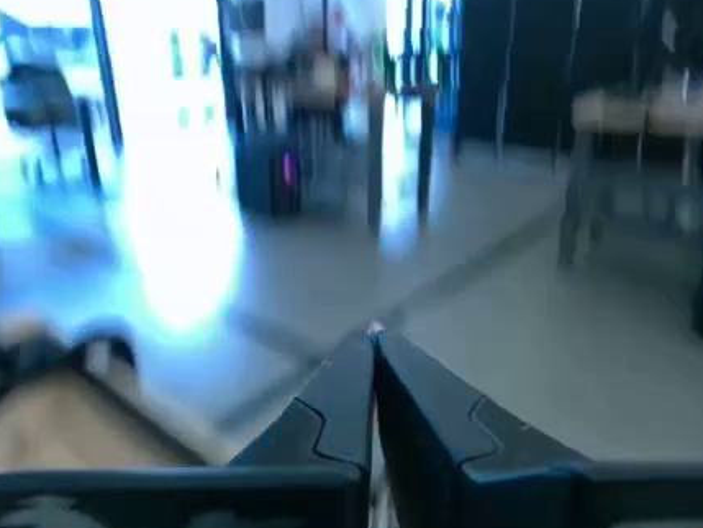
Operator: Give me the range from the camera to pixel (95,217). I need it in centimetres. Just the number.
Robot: 347.7
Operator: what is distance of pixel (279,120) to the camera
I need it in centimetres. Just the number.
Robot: 372.8
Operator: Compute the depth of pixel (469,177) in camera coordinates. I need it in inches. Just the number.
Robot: 173.5
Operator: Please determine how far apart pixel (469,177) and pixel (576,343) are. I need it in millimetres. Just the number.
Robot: 2488
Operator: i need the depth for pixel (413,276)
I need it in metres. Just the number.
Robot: 2.700
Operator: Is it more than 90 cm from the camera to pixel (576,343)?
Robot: yes
